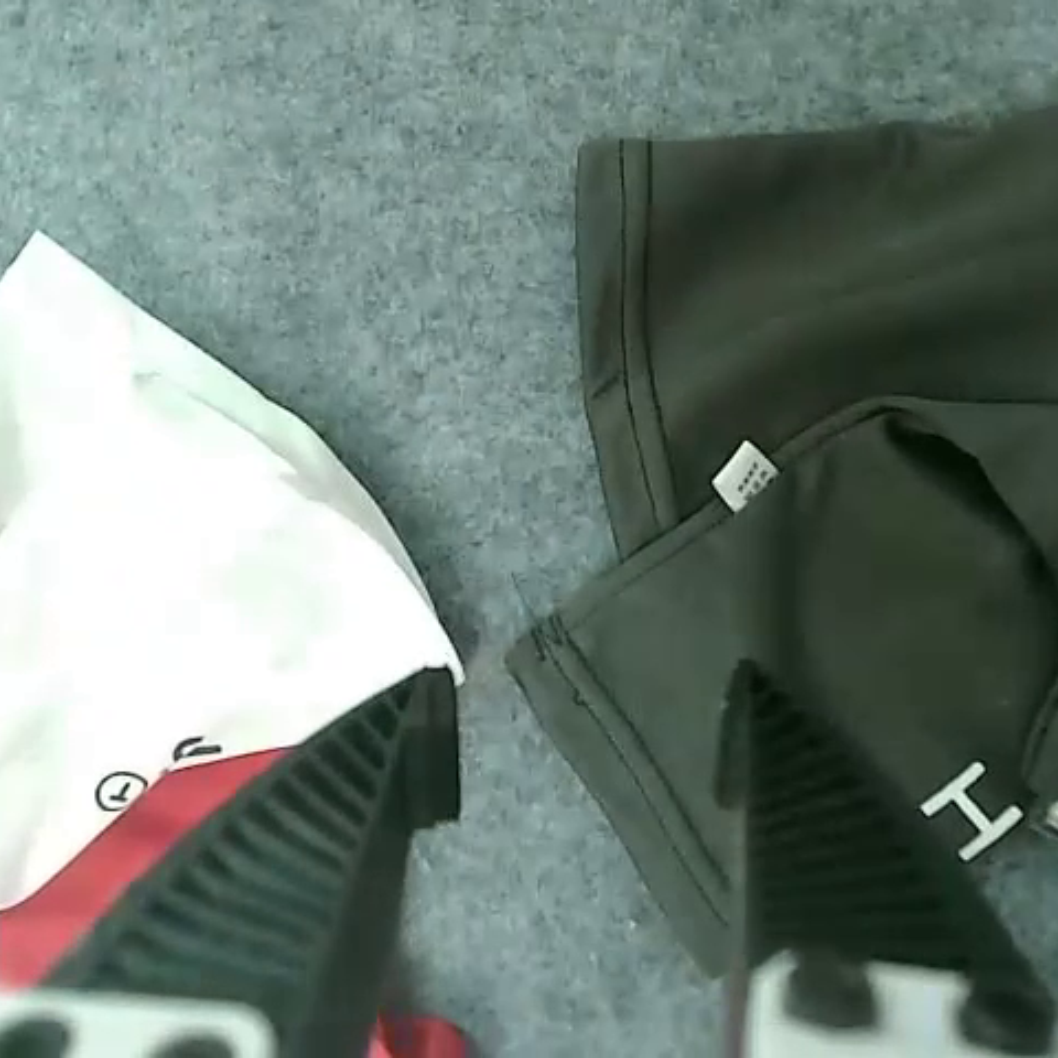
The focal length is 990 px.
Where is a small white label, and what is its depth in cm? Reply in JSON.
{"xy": [750, 472], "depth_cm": 25.9}
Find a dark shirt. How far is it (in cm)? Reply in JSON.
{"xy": [871, 245], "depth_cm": 25.8}
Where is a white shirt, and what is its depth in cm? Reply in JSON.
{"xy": [102, 574], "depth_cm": 22.6}
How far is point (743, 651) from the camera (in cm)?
25.9
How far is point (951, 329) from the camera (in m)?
0.256
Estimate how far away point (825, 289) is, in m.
0.259
